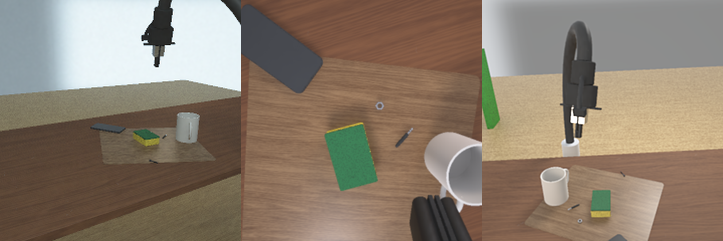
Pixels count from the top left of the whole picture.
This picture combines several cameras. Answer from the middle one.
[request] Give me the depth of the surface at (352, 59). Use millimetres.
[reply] 396 millimetres
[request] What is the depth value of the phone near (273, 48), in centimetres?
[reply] 38.4 centimetres
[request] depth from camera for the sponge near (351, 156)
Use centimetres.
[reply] 37.8 centimetres
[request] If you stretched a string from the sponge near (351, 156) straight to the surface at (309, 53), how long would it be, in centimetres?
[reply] 18.9 centimetres
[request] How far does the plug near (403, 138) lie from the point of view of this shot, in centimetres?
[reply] 40.2 centimetres
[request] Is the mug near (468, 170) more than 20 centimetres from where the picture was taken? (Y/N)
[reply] Y
